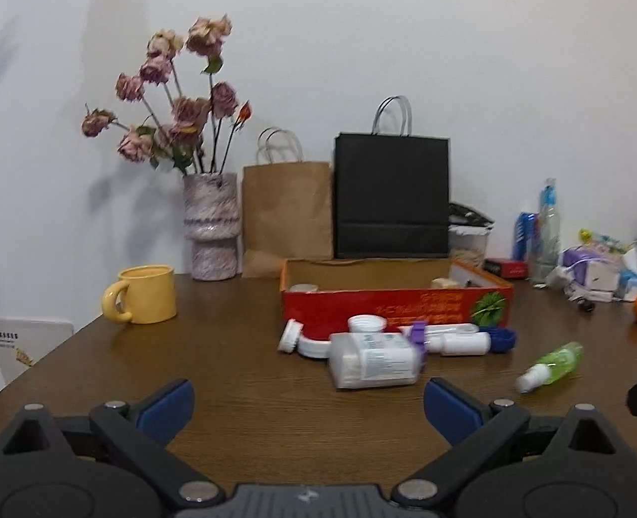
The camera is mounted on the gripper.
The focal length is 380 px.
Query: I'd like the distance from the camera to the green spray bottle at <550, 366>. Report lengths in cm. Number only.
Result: 33.4
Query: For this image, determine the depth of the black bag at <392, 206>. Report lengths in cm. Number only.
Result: 79.8
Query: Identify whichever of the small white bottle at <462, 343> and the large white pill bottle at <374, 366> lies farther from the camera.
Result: small white bottle
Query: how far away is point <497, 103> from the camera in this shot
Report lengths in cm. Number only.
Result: 86.3
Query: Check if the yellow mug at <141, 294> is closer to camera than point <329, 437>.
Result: No.
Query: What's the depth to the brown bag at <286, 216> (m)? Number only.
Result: 0.840
